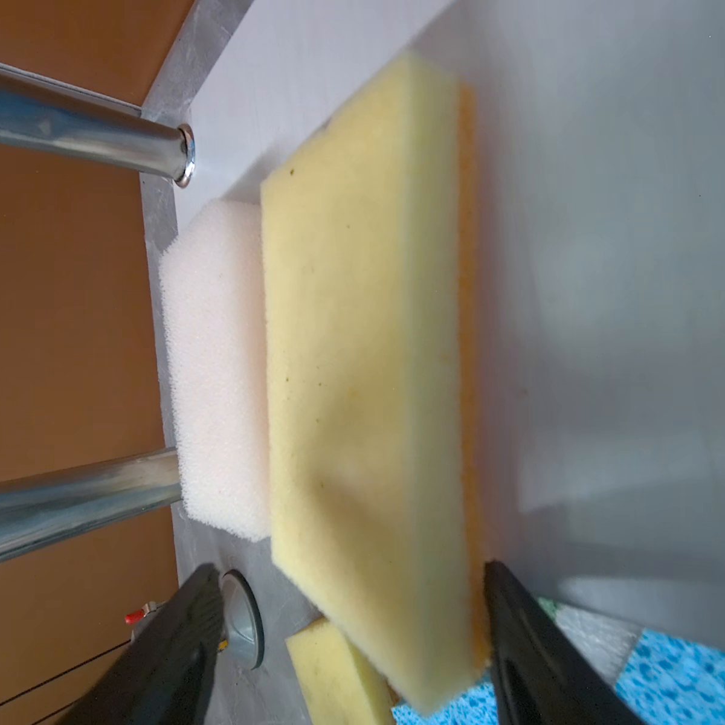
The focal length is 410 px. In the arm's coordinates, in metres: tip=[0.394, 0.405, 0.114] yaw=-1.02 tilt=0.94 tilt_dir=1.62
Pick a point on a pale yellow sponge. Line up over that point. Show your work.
Pale yellow sponge: pixel (341, 683)
Spot straight below the gripper: (358, 576)
Offset right in the image ≈ -0.092 m
Offset up in the image ≈ -0.127 m
Image right, in the arm's axes = (cos(yaw), sin(yaw)) = (cos(-1.02), sin(-1.02)) = (0.523, -0.852)
Image up, in the arm's axes = (-sin(yaw), cos(yaw)) = (0.852, 0.523)
Move = offset right * image right + offset up * image up = -0.092 * (0.523, -0.852) + (-0.127) * (0.852, 0.523) = (-0.156, 0.012) m
Goal = tip + move = (0.394, 0.405) + (-0.156, 0.012) = (0.238, 0.417) m
Distance to move = sqrt((-0.156)^2 + 0.012^2) = 0.156 m
Lined up before moving (within 0.02 m)? 0.156 >= 0.02, so no
